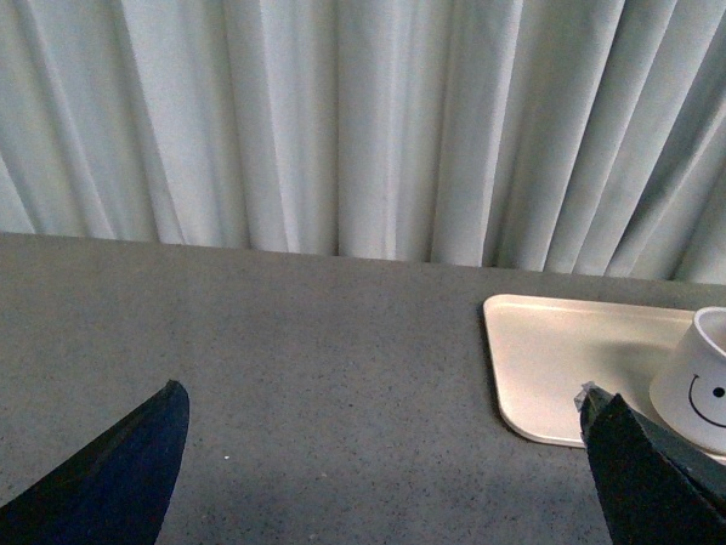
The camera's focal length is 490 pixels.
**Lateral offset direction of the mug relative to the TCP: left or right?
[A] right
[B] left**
[A]

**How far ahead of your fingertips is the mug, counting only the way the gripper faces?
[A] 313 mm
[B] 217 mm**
[B]

